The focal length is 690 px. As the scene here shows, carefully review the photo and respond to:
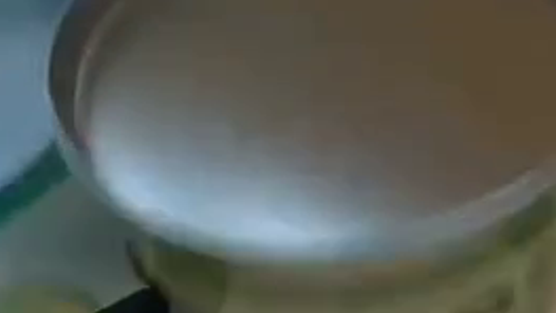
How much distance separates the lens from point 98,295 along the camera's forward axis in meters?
0.117

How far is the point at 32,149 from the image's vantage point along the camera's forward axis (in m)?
0.101

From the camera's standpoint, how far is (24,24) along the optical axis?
121 mm

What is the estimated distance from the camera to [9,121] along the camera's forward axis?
0.354 ft

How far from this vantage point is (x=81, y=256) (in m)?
0.112

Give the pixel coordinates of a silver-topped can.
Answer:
[345, 130]
